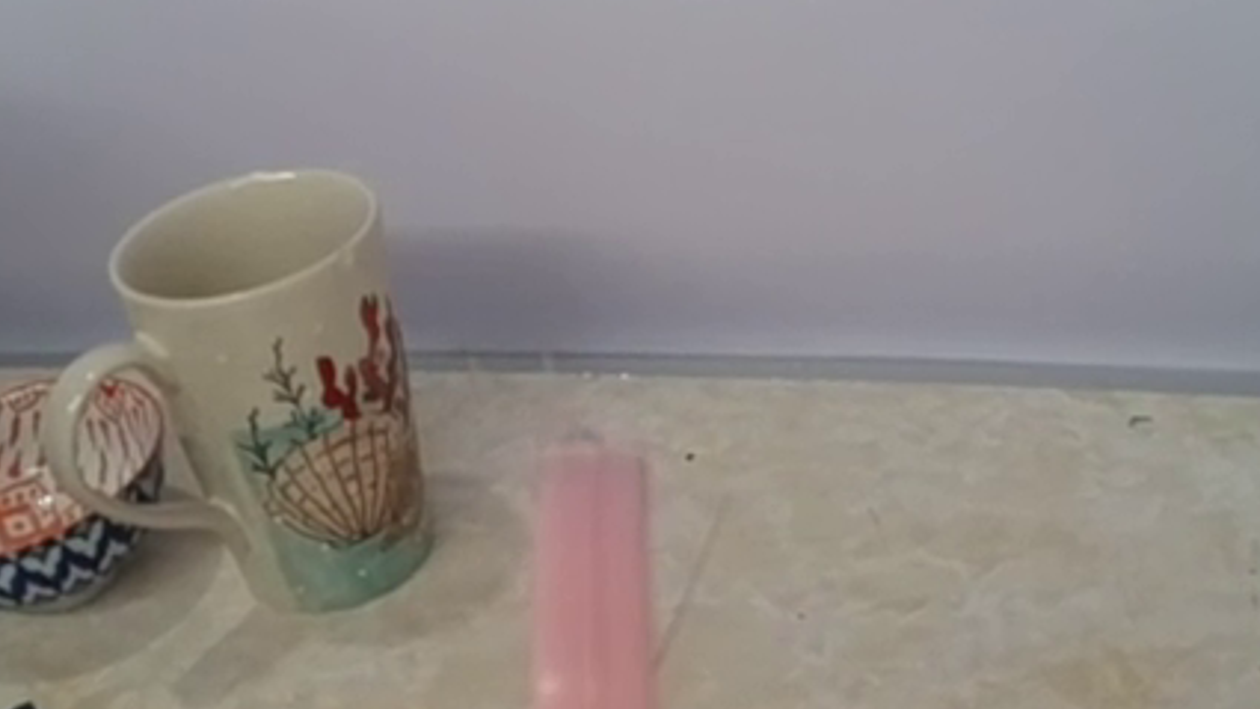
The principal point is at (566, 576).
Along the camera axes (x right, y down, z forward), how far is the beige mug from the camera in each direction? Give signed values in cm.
(-9.6, -8.5, 45.8)

